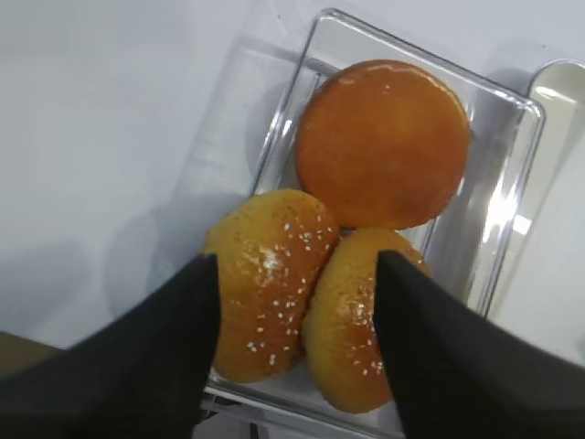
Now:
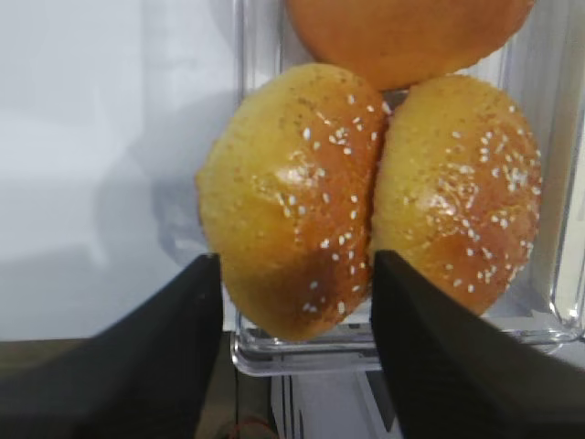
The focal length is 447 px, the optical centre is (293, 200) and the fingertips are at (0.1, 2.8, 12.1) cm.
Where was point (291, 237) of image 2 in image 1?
[256, 288]
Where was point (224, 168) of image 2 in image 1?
[229, 230]
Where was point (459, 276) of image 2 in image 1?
[358, 359]
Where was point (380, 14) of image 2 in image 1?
[351, 177]
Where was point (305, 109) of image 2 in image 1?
[290, 213]
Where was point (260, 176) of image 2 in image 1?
[250, 242]
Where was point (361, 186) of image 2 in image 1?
[310, 275]
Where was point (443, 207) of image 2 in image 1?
[359, 304]
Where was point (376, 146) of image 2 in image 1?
[326, 254]
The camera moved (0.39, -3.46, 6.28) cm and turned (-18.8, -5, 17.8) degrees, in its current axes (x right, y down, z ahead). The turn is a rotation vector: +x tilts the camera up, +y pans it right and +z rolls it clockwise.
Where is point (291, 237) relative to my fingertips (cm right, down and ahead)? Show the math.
In image 1: (256, 288)
Lens distortion: small
Corrected for the turn = (256, 288) rotated by (18.8, 5, -17.8) degrees = (301, 143)
Parallax in y = 143 - 237 = -94 px
Pixels from centre = 143 - 200 = -57 px
Depth = (focal length * move down - pixels from centre * move ahead) / parallax = (447 * (-3.46) - (-57) * 6.28) / (-94) = (-1546.62 - (-357.96)) / (-94) = -1188.66 / (-94) = 12.6 cm
Right of the camera = (x - centre x) * depth / focal length = (291 - 293) * 12.6 / 447 = -0.1 cm
Down from the camera = (y - centre y) * depth / focal length = (237 - 200) * 12.6 / 447 = 1.0 cm
Offset = (right, down, depth) - fingertips = (-0.1, 1.0, 12.6) - (0.1, 2.8, 12.1) = (-0.2, -1.8, 0.5) cm
Would the fingertips close on that exact spot? maybe
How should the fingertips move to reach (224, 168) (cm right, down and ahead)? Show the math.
In image 1: (229, 230)
Lens distortion: small
Corrected for the turn = (229, 230) rotated by (18.8, 5, -17.8) degrees = (256, 96)
Parallax in y = 96 - 168 = -72 px
Pixels from centre = 96 - 200 = -104 px
Depth = (focal length * move down - pixels from centre * move ahead) / parallax = (447 * (-3.46) - (-104) * 6.28) / (-72) = (-1546.62 - (-653.12)) / (-72) = -893.5 / (-72) = 12.4 cm
Right of the camera = (x - centre x) * depth / focal length = (224 - 293) * 12.4 / 447 = -1.9 cm
Down from the camera = (y - centre y) * depth / focal length = (168 - 200) * 12.4 / 447 = -0.9 cm
Offset = (right, down, depth) - fingertips = (-1.9, -0.9, 12.4) - (0.1, 2.8, 12.1) = (-2.0, -3.7, 0.3) cm
Would the fingertips close on that exact spot? no
